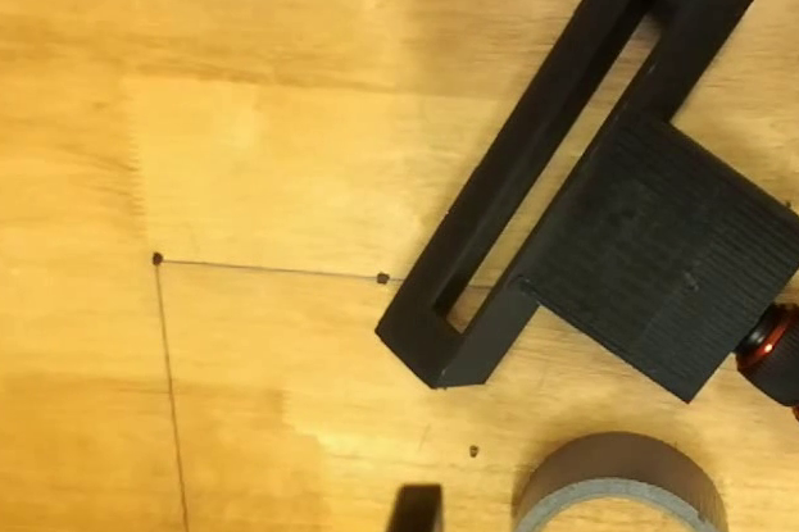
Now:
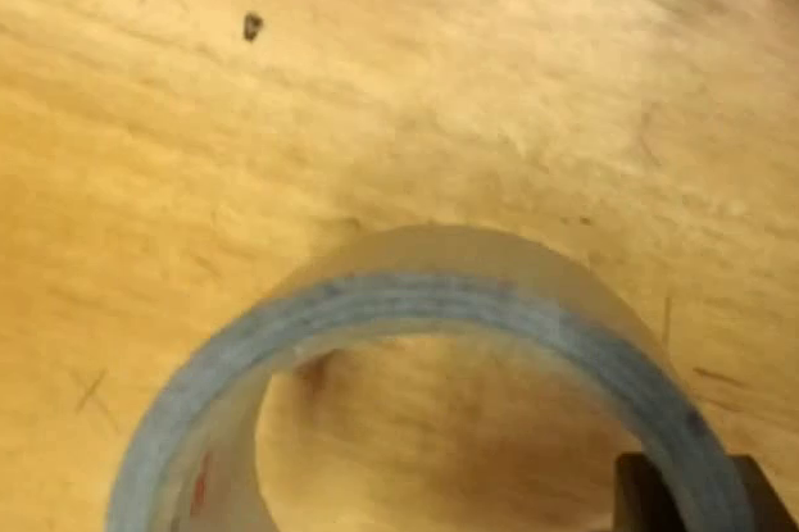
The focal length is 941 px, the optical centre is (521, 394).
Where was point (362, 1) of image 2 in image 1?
[525, 430]
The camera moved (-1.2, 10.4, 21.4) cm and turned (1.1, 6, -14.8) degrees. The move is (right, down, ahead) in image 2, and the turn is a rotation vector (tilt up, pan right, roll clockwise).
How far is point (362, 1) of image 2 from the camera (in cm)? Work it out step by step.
In image 1: (525, 430)
Lens distortion: small
With the camera's turn undone = (525, 430) rotated by (-1.1, -6, 14.8) degrees = (415, 435)
Disparity in y = 435 − 1 = 434 px
Pixels from centre = 435 − 394 = 41 px
Depth = (focal length × move down − pixels from centre × move ahead) ÷ disparity = (941 × 10.4 − 41 × 21.4) ÷ 434 = (9786.4 − 877.4) ÷ 434 = 8909 ÷ 434 = 20.5 cm
